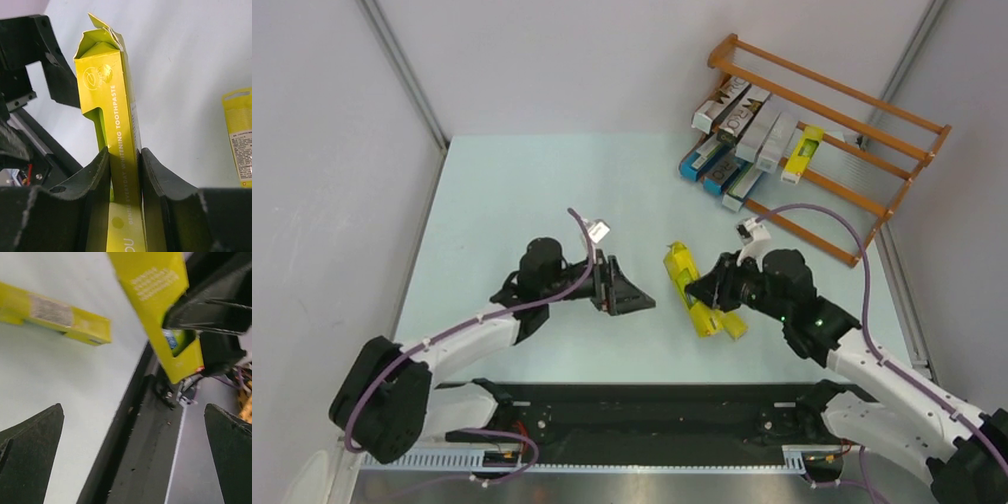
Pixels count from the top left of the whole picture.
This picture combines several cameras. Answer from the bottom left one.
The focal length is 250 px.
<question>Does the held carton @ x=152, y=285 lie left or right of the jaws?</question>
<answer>Right</answer>
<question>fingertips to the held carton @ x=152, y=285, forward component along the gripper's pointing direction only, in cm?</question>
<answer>5.1 cm</answer>
